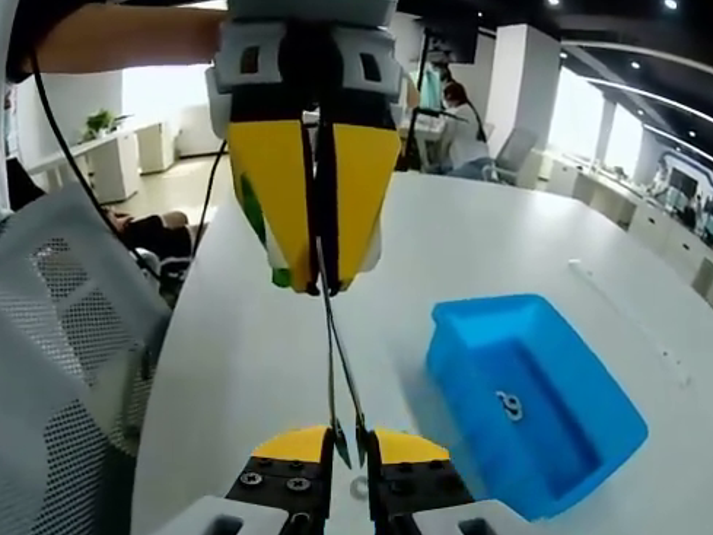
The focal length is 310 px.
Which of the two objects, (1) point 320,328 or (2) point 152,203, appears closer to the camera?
(1) point 320,328

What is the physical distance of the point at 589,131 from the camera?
3621 mm

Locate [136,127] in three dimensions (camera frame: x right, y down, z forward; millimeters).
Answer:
(-2695, -1796, 2807)

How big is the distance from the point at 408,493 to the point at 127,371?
24.7cm

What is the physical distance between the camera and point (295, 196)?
0.280 feet

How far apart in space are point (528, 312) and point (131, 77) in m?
5.029

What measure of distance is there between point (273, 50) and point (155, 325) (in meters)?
0.252

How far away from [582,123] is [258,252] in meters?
5.434

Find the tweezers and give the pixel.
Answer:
(333, 344)

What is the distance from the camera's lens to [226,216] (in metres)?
0.452

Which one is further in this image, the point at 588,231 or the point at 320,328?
the point at 588,231

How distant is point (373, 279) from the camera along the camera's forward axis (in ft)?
1.106

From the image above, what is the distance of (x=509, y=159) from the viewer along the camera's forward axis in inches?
75.39

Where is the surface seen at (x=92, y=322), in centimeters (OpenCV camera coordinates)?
(-21.2, 4.0, 17.7)

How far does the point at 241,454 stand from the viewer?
156mm

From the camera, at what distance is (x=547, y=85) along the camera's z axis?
10.110ft

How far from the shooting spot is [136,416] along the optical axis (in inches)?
6.88

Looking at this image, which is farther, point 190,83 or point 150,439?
point 190,83
